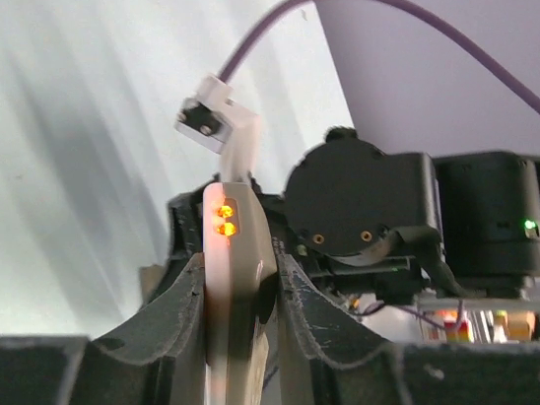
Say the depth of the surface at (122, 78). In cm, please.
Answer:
37.1 cm
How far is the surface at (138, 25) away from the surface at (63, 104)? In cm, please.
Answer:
12.3 cm
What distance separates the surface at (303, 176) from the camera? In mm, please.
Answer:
206 mm
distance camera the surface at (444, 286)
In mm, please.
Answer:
237 mm
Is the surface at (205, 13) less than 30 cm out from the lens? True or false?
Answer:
false
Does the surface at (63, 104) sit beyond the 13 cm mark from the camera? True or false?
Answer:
true
